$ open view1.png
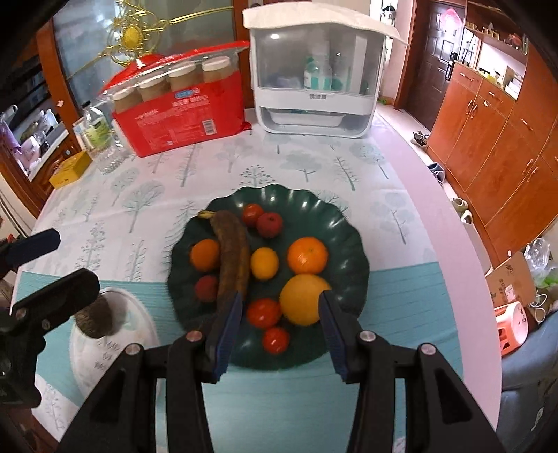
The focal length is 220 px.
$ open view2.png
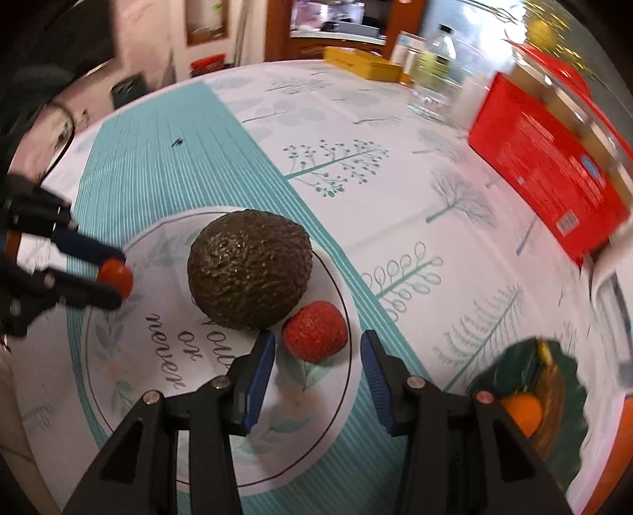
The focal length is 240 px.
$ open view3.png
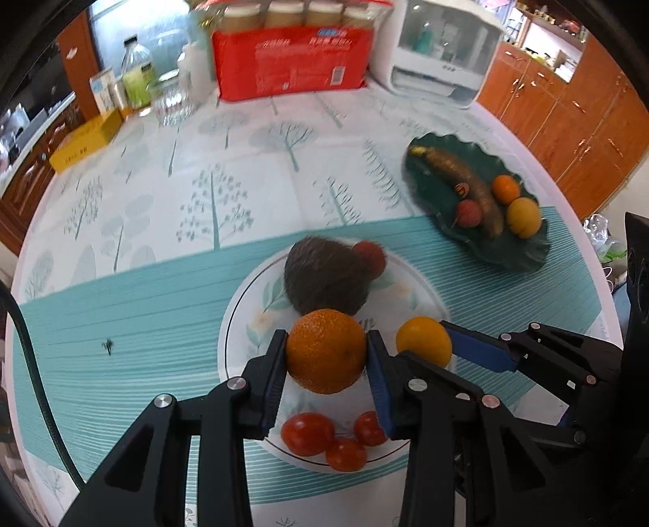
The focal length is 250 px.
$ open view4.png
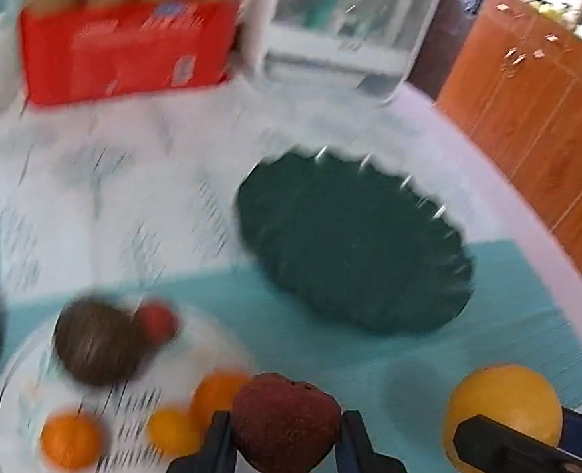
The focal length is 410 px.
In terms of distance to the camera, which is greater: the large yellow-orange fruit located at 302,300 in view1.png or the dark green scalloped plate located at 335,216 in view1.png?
the dark green scalloped plate

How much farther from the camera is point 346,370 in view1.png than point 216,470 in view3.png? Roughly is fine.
23 millimetres

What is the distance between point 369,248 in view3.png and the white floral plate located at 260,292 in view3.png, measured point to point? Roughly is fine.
98 millimetres

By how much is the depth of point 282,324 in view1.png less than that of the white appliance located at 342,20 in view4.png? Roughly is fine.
323 millimetres

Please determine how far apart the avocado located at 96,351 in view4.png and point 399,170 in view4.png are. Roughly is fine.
437 millimetres

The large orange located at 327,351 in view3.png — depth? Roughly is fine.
96 millimetres

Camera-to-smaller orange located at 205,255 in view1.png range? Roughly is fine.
233 millimetres

